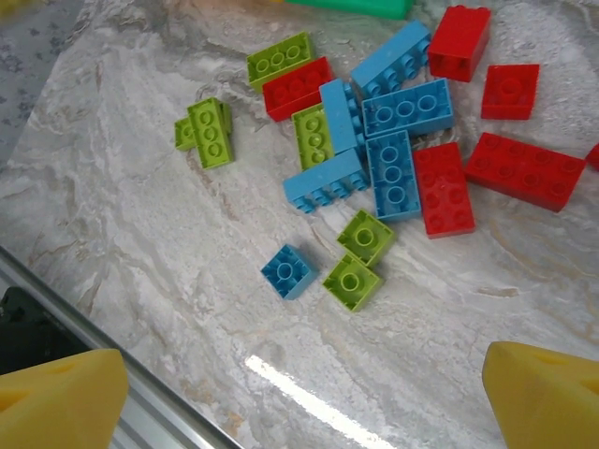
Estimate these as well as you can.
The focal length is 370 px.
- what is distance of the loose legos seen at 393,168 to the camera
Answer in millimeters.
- Looks like 271 millimeters.
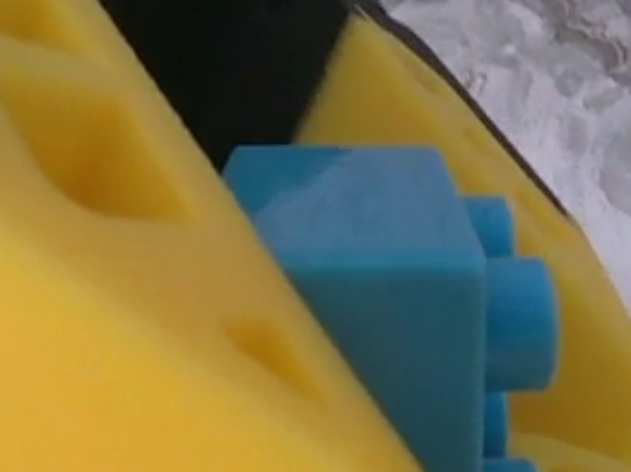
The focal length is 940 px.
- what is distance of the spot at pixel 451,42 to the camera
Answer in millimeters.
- Looks like 568 millimeters.
